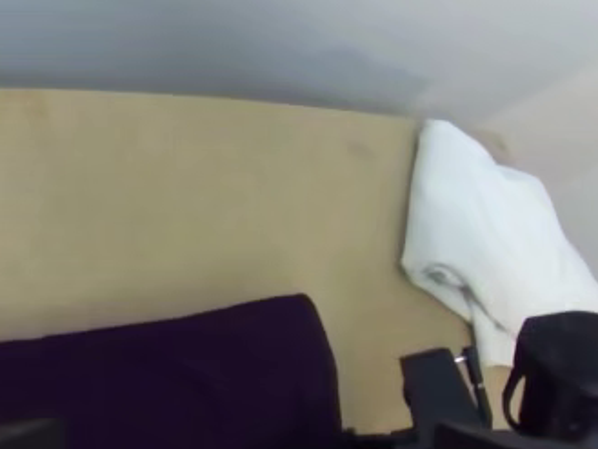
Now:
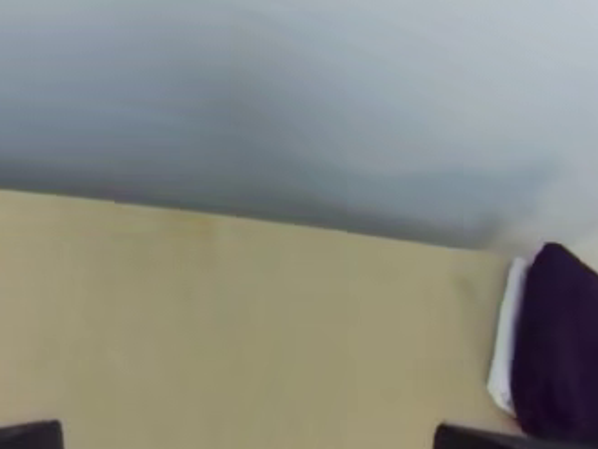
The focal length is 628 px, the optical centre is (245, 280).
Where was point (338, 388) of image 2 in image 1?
[212, 273]
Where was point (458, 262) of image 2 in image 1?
[357, 126]
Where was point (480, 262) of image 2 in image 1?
[384, 126]
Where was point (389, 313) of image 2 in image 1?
[271, 185]
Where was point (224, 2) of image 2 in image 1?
out of view
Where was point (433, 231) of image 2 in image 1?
[336, 104]
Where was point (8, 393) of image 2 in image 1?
out of view
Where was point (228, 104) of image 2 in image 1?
out of view
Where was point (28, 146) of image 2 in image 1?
out of view
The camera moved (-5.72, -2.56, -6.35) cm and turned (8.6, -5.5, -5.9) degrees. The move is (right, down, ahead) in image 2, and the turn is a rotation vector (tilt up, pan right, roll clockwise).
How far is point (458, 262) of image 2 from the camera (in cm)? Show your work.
Match in image 1: (357, 126)
Lens distortion: too large to triangulate
Depth: about 62.8 cm
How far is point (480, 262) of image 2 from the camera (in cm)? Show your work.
Match in image 1: (384, 126)
Lens distortion: too large to triangulate
Depth: about 65.1 cm
